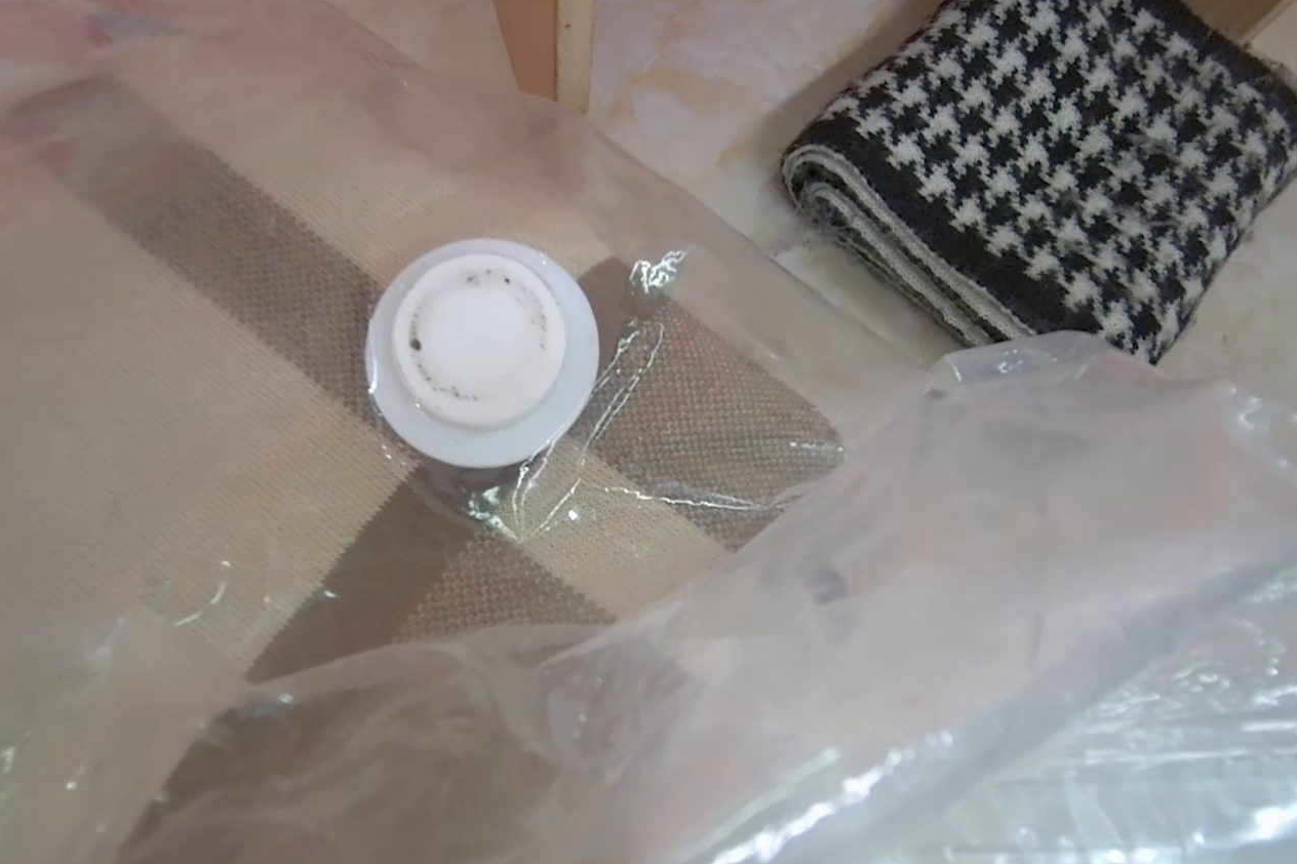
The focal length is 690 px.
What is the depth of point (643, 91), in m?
0.338
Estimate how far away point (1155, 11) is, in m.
0.328
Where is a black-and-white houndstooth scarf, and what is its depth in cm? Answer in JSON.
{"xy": [1045, 167], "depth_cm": 30.5}
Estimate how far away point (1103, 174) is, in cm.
30.8
